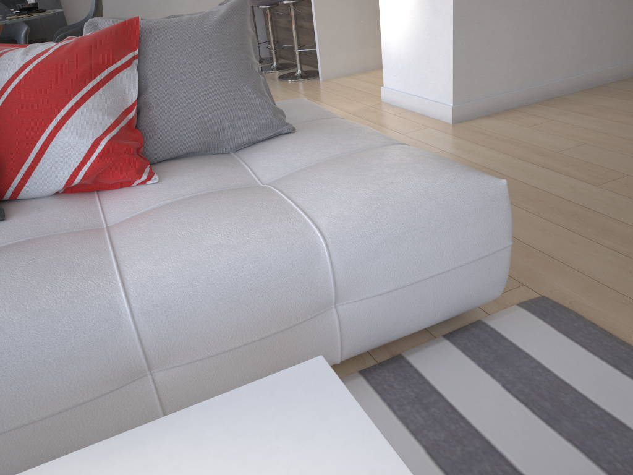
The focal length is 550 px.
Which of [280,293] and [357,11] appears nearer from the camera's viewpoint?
[280,293]

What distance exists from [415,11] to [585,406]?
2.58 m

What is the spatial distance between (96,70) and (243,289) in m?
0.80

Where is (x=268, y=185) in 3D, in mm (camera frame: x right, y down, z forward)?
(-125, -136, 1426)

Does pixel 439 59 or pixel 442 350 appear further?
pixel 439 59

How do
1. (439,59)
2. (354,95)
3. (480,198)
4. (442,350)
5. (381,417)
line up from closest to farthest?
1. (381,417)
2. (480,198)
3. (442,350)
4. (439,59)
5. (354,95)

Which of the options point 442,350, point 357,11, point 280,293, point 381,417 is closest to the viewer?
point 280,293

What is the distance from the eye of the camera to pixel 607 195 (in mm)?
2082

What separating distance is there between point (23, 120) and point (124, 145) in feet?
0.83

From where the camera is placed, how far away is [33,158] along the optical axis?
142 centimetres

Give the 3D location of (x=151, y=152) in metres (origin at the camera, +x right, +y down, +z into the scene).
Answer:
(-0.48, -0.25, 1.59)

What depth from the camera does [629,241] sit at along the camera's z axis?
1772 millimetres

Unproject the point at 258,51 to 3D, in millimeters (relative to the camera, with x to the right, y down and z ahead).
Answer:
(-188, -600, 1763)

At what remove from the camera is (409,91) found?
135 inches

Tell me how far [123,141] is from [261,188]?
0.40 m

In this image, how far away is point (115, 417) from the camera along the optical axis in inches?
42.5

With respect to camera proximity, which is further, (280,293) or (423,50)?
(423,50)

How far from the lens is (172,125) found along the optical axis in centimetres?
158

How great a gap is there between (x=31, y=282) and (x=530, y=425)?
1.05 metres

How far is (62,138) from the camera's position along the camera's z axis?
4.65 feet

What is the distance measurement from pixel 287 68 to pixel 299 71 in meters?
0.43

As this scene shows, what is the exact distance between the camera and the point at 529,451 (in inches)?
42.9

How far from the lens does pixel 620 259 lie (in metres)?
1.69
